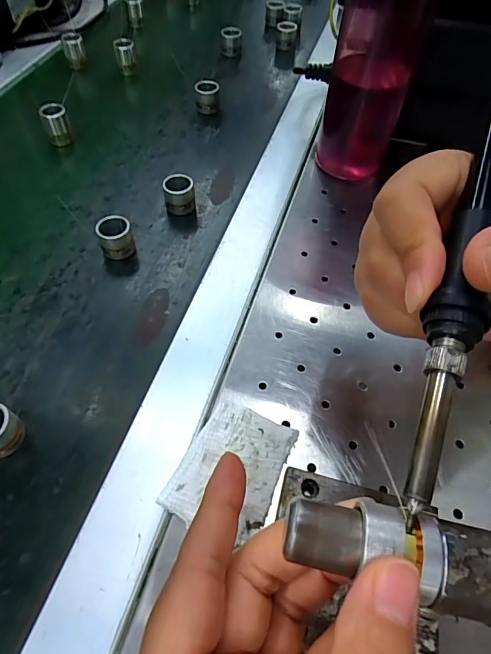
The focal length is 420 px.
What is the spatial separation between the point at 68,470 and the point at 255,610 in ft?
0.445

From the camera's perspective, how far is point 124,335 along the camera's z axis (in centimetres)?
28.1

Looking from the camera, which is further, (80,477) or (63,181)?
(63,181)

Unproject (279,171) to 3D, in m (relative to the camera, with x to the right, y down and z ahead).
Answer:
(0.030, -0.138, 0.374)

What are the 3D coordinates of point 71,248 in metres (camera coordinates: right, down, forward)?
(-0.134, -0.060, 0.323)

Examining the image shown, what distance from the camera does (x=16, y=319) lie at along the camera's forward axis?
287mm

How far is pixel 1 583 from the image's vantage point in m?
0.200

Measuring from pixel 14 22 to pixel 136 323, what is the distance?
0.497m

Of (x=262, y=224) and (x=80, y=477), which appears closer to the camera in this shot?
(x=80, y=477)

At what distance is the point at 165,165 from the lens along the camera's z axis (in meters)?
0.383

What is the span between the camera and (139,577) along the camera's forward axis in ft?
0.656

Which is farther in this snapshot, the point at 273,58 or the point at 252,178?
the point at 273,58

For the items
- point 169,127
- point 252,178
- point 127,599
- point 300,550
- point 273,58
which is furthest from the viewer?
point 273,58

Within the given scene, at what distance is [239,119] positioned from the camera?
42.9cm

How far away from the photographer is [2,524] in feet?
0.706

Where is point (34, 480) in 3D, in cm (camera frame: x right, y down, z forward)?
(-11.4, 8.3, 22.7)

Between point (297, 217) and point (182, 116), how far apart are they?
19.8 centimetres

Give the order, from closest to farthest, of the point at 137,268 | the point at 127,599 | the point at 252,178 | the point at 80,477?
1. the point at 127,599
2. the point at 80,477
3. the point at 137,268
4. the point at 252,178

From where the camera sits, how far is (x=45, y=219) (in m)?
0.343

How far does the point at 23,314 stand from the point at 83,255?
0.062 metres

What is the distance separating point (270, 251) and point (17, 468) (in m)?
0.215

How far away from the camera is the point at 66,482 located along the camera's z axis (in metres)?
0.227

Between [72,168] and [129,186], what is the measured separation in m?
0.072
